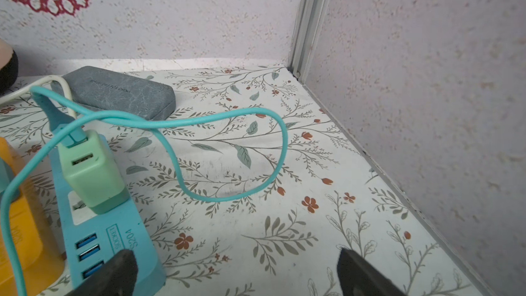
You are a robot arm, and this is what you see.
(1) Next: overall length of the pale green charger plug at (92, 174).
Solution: 0.052m.
